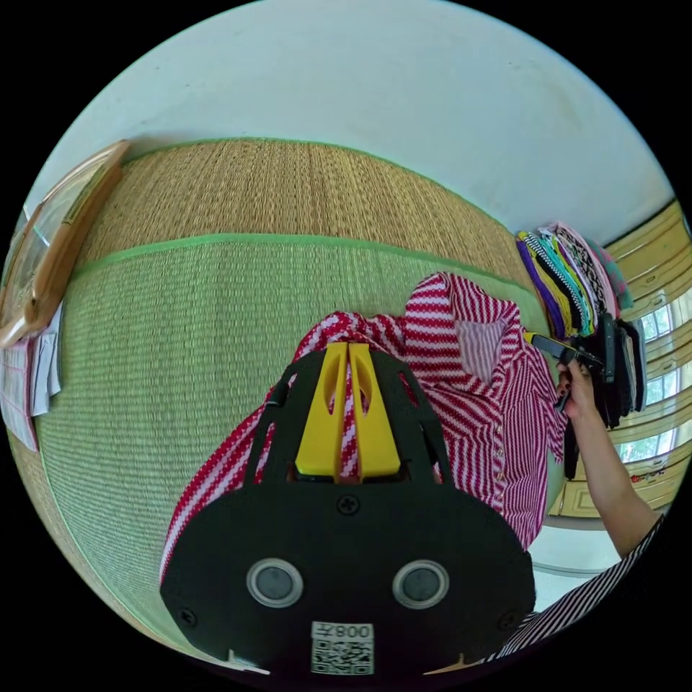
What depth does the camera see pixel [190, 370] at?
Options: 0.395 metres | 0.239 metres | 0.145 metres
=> 0.145 metres
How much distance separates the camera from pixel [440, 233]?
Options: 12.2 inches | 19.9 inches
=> 12.2 inches
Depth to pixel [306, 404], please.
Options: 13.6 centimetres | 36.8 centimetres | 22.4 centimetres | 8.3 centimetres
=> 8.3 centimetres
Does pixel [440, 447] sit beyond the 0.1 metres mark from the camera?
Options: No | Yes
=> No
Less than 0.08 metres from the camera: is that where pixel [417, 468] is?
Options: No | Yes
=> Yes
